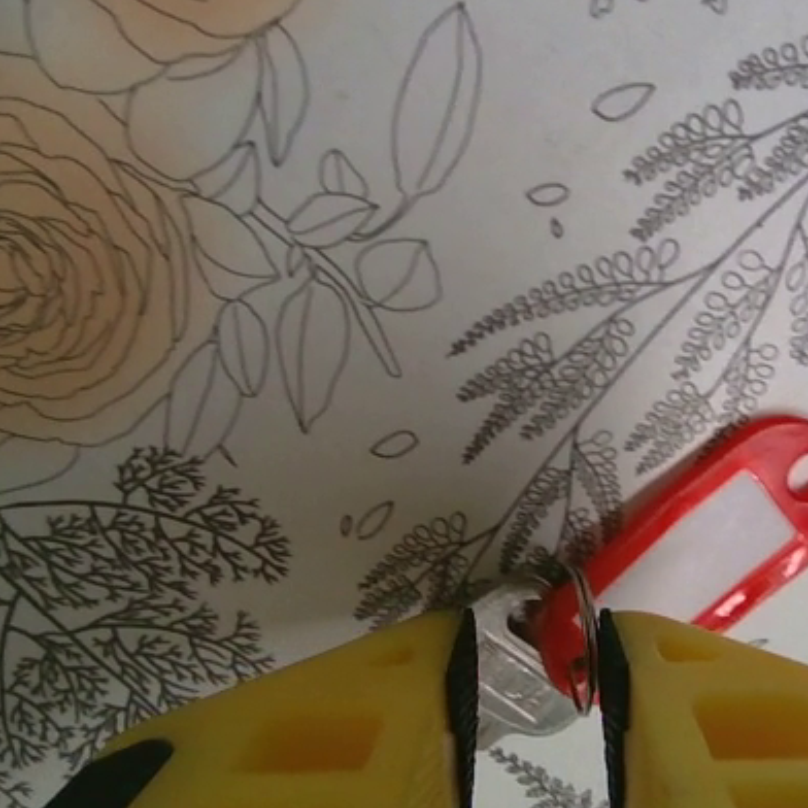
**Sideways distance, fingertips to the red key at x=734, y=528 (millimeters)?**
Right 26 millimetres.

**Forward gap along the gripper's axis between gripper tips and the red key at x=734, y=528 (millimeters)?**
Approximately 17 millimetres.

